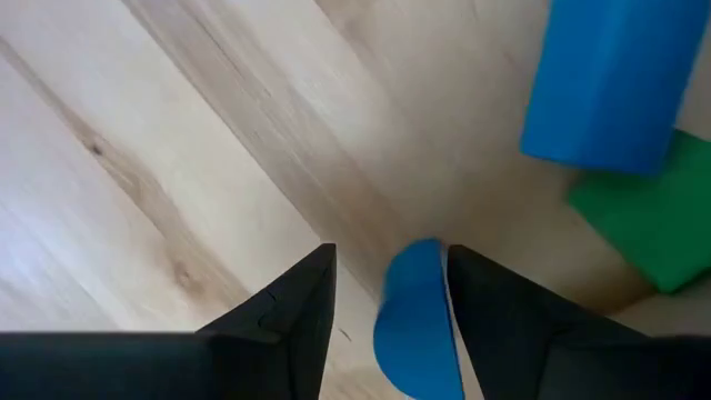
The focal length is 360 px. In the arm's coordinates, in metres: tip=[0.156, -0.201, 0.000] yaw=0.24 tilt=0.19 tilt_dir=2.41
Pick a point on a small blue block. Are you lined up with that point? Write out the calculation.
Small blue block: pixel (416, 321)
Where the gripper would land: (391, 265)
Gap right in the picture ~ 0.007 m
Gap up in the picture ~ -0.010 m
Picture right, in the arm's axes = (cos(yaw), sin(yaw)) = (cos(0.24), sin(0.24)) = (0.971, 0.238)
Picture up, in the arm's axes = (-sin(yaw), cos(yaw)) = (-0.238, 0.971)
Move = gap right * picture right + gap up * picture up = 0.007 * (0.971, 0.238) + (-0.010) * (-0.238, 0.971) = (0.009, -0.008) m
New position = tip + move = (0.156, -0.201) + (0.009, -0.008) = (0.165, -0.209) m
Length of the move = sqrt(0.009**2 + (-0.008)**2) = 0.012 m
Lined up (within 0.02 m)? 0.012 < 0.02, so yes
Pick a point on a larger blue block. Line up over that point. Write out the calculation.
Larger blue block: pixel (606, 78)
Where the gripper would land: (391, 265)
Gap right in the picture ~ 0.044 m
Gap up in the picture ~ 0.051 m
Picture right, in the arm's axes = (cos(yaw), sin(yaw)) = (cos(0.24), sin(0.24)) = (0.971, 0.238)
Picture up, in the arm's axes = (-sin(yaw), cos(yaw)) = (-0.238, 0.971)
Move = gap right * picture right + gap up * picture up = 0.044 * (0.971, 0.238) + 0.051 * (-0.238, 0.971) = (0.031, 0.060) m
New position = tip + move = (0.156, -0.201) + (0.031, 0.060) = (0.187, -0.141) m
Length of the move = sqrt(0.031**2 + 0.060**2) = 0.068 m
Lined up already (within 0.02 m)? 0.068 >= 0.02, so no
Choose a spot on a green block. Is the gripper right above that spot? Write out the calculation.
Green block: pixel (657, 223)
Where the gripper would land: (391, 265)
Gap right in the picture ~ 0.066 m
Gap up in the picture ~ 0.018 m
Picture right, in the arm's axes = (cos(yaw), sin(yaw)) = (cos(0.24), sin(0.24)) = (0.971, 0.238)
Picture up, in the arm's axes = (-sin(yaw), cos(yaw)) = (-0.238, 0.971)
Move = gap right * picture right + gap up * picture up = 0.066 * (0.971, 0.238) + 0.018 * (-0.238, 0.971) = (0.060, 0.033) m
New position = tip + move = (0.156, -0.201) + (0.060, 0.033) = (0.216, -0.168) m
Length of the move = sqrt(0.060**2 + 0.033**2) = 0.068 m
Lined up (within 0.02 m)? 0.068 >= 0.02, so no
